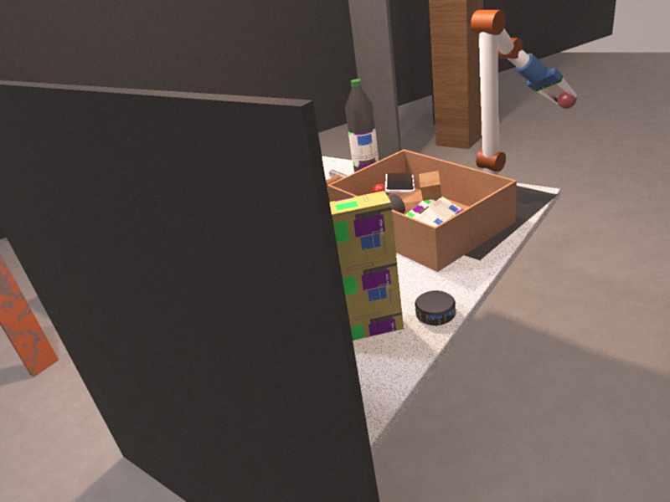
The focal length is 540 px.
Input: From where the camera is, is the spot at pixel [404, 263] the more distant one compared to the ball located at [566, 100]? True or false?
Output: false
Input: Distance of the can located at [435, 308] from camera < 2ft? True or false?
Output: false
Input: the spot at pixel [347, 164] vs the spot at pixel [609, 226], which is further away
Output: The spot at pixel [609, 226], I'd say.
Input: Is it the case that the phone located at [399, 183] is closer to the camera than the spot at pixel [446, 240]? True or false?
Output: false
Input: What's the distance to the bottle located at [361, 127] from the camera position?
Output: Its depth is about 5.6ft.
